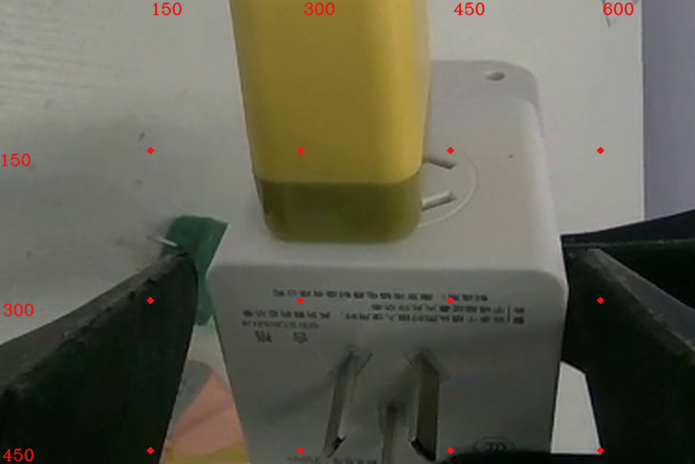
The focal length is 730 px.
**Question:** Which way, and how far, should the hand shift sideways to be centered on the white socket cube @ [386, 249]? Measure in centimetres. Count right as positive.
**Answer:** 0.2

